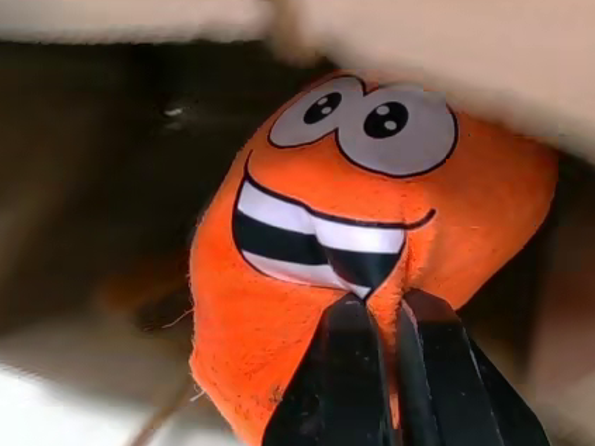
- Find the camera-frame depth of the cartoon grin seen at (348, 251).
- 10.1 cm
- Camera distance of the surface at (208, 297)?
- 11.8 cm
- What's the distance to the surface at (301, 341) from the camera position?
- 10.3 cm
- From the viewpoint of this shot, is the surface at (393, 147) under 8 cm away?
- no
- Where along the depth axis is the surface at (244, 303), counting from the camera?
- 11.3 cm
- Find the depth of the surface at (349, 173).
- 10.9 cm
